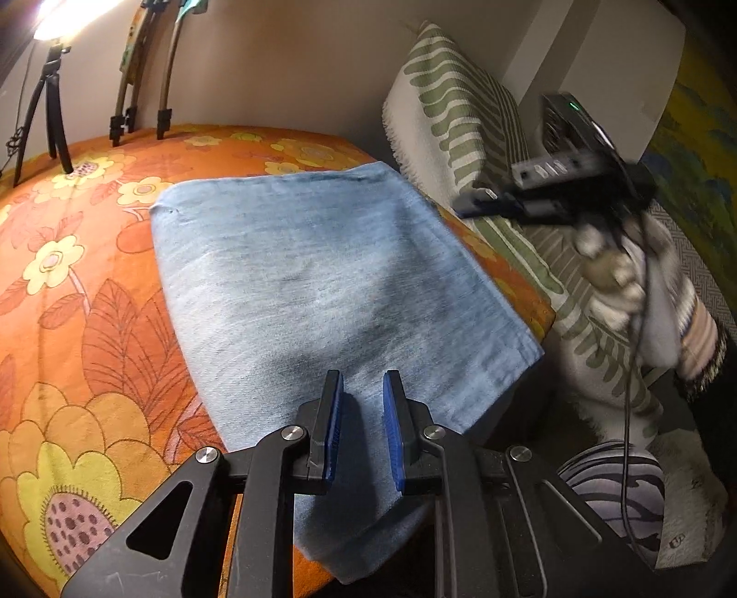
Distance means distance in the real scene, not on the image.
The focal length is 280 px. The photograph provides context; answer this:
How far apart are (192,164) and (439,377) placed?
1.182 feet

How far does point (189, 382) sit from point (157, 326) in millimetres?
42

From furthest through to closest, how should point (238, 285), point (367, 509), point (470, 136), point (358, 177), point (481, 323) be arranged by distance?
1. point (470, 136)
2. point (358, 177)
3. point (481, 323)
4. point (238, 285)
5. point (367, 509)

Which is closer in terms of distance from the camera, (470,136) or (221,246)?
(221,246)

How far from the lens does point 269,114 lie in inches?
18.77

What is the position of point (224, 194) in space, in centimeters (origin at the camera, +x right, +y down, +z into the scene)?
(-9.8, -7.6, 16.9)

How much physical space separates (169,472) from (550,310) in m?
0.483

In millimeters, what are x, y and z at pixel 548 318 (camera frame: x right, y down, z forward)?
(273, 22, 351)

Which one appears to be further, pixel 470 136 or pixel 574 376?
pixel 470 136

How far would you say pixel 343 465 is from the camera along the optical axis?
0.103 m

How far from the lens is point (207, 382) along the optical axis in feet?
0.351

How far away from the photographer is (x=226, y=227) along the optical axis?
0.504ft

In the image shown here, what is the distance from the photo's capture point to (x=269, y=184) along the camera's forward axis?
0.190 metres

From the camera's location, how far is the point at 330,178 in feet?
0.719

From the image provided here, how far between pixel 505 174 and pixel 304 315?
2.501 feet

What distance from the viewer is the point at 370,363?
133mm

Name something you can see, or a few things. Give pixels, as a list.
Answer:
- striped sleeve (700, 340)
- dark cable (627, 406)

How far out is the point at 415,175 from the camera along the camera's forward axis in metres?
0.546
